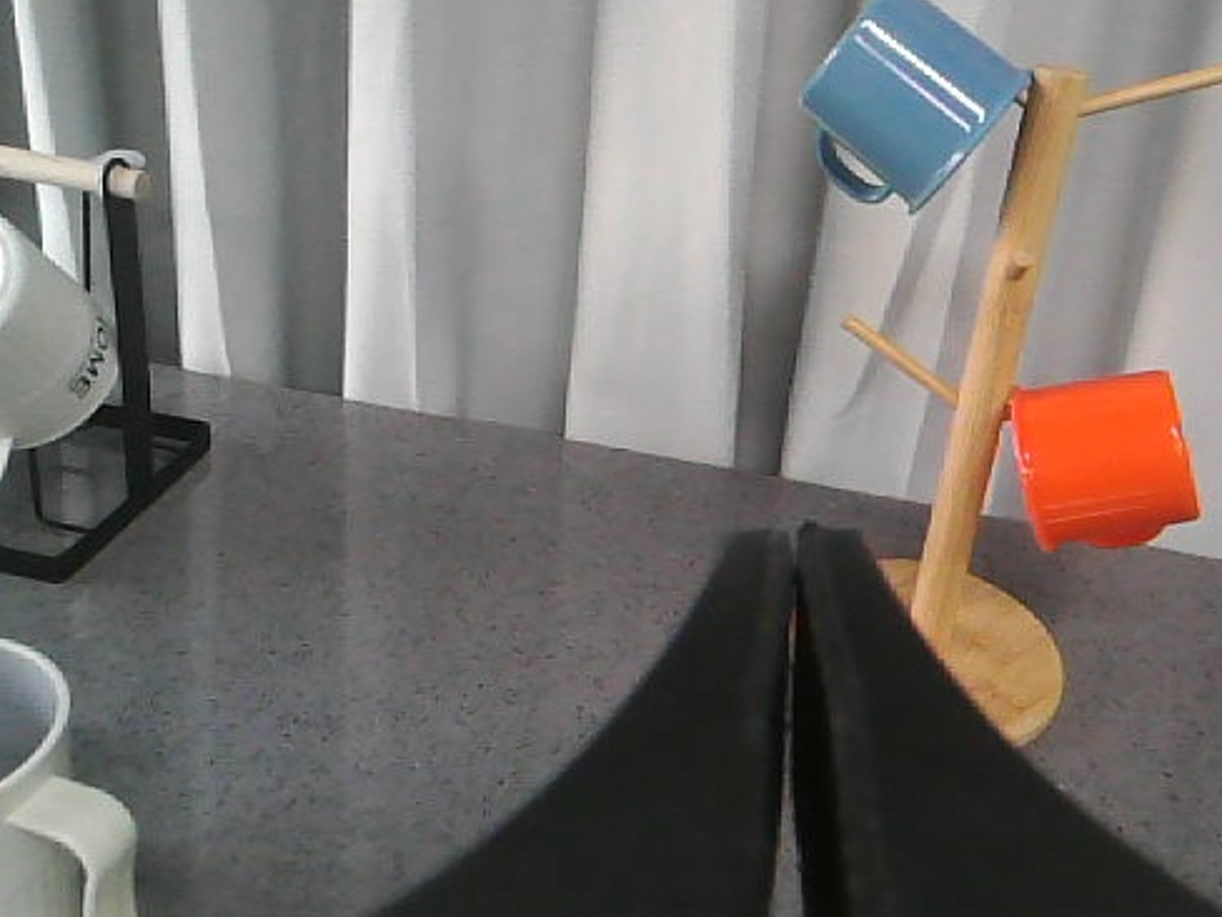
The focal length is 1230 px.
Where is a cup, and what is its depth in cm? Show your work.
Pixel: (910, 88)
Opposite edges: (832, 50), (967, 157)
Size in pixels = √((967 − 832)² + (157 − 50)²) = 172 px
True size ≈ 6.7 cm
Distance = focal length × true size ÷ size in pixels = 1230 × 6.7 ÷ 172 = 47.9 cm
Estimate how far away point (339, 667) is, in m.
0.539
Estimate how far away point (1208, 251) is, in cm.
64.1
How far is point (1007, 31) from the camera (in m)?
0.612
